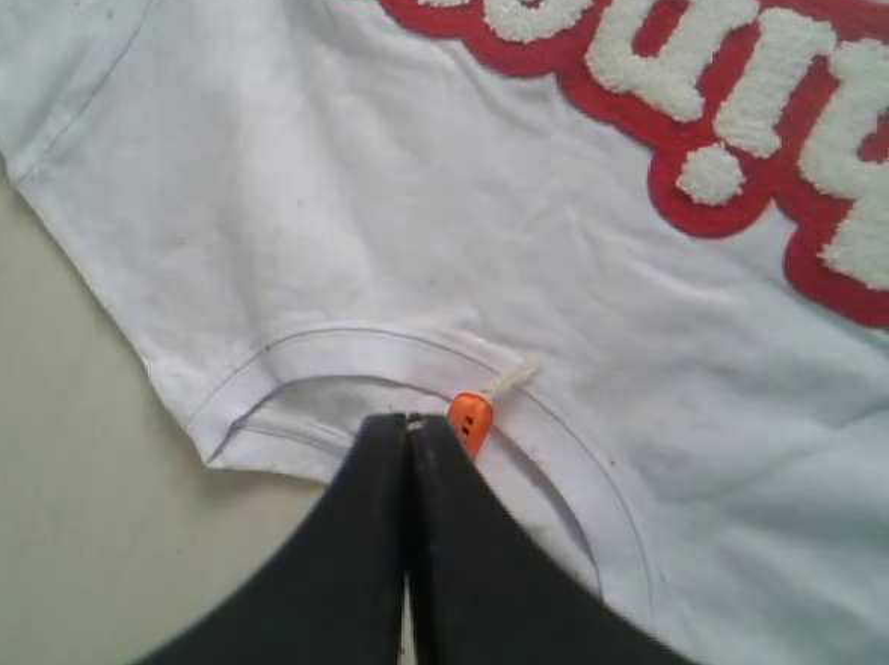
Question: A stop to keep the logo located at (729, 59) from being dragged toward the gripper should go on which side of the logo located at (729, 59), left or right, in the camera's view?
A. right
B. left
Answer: B

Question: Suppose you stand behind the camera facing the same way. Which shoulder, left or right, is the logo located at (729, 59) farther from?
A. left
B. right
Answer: A

